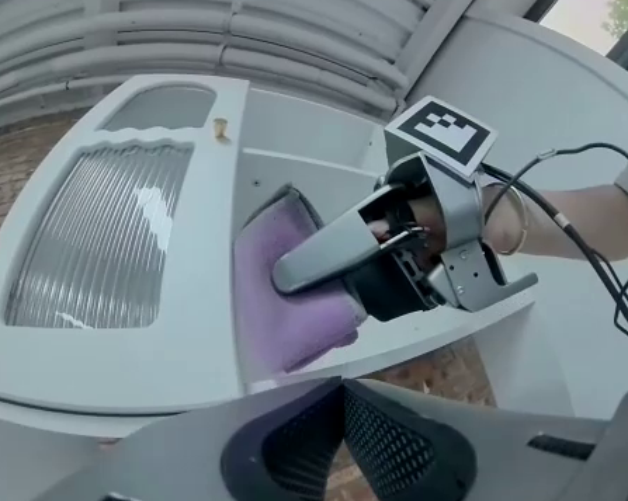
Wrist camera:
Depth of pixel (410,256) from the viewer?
13.5cm.
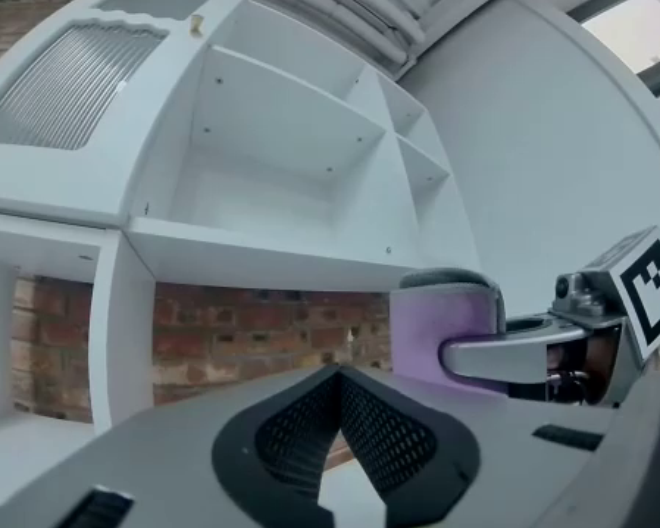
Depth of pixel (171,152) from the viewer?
27.4cm.
